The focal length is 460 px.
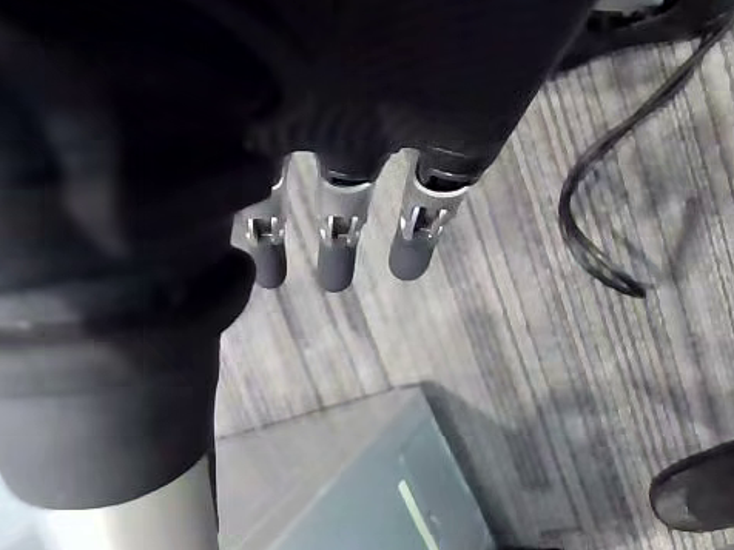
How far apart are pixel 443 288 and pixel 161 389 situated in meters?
0.401

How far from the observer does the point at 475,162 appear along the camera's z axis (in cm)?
9.7

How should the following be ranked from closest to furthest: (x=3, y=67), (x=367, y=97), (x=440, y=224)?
(x=3, y=67)
(x=367, y=97)
(x=440, y=224)

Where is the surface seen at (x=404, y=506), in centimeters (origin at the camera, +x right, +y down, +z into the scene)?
(3.1, 18.6, 35.6)

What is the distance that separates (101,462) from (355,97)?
2.49 inches

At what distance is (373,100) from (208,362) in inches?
1.78

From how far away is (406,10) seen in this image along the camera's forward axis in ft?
0.193

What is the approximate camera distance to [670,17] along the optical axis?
347 millimetres

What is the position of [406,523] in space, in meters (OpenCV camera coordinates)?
(0.031, 0.196, 0.349)

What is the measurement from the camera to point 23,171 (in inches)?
1.61

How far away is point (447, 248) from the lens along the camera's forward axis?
44.0 cm

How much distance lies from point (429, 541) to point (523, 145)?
1.095 ft

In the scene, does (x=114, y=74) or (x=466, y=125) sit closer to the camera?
(x=114, y=74)

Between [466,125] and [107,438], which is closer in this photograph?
[107,438]

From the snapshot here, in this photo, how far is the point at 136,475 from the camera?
6.3 cm

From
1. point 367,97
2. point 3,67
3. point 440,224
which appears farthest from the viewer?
point 440,224

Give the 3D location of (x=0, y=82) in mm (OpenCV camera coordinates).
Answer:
(-31, -16, 39)

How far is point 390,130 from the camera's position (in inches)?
3.09

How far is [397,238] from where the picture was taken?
0.537 ft

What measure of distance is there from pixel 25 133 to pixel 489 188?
40.4cm

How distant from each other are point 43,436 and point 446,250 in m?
0.404

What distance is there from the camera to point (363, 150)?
0.272 ft

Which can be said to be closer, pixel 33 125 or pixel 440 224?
pixel 33 125
